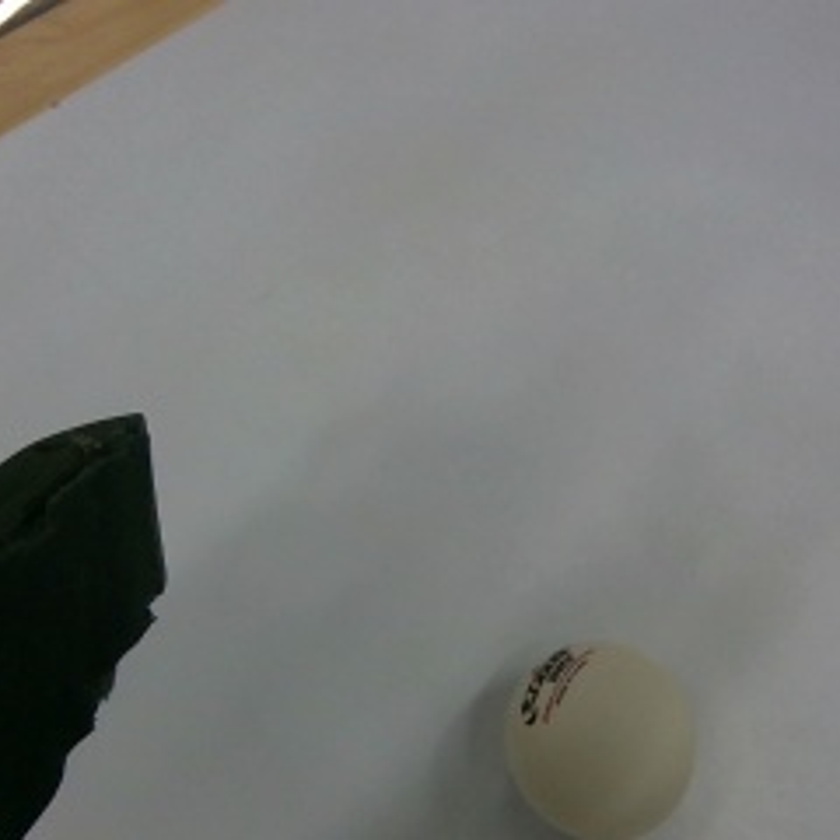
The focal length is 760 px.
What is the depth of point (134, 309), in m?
0.253
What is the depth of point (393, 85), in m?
0.305
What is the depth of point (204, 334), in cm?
24.7
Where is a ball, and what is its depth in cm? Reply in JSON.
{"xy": [596, 736], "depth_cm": 14.8}
